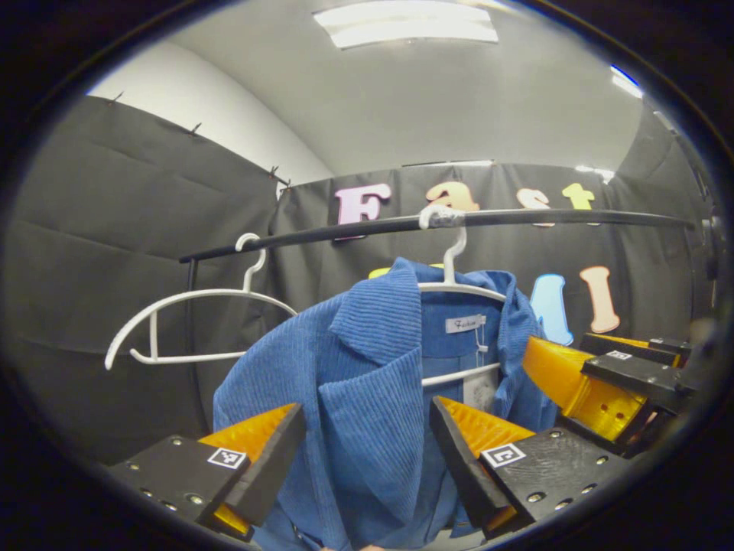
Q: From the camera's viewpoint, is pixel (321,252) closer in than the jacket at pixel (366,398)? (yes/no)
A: No
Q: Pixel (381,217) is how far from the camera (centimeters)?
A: 108.8
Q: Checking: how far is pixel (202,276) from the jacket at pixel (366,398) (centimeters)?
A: 99.7
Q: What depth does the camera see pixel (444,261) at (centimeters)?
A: 24.0
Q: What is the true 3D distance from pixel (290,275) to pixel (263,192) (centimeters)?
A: 60.5
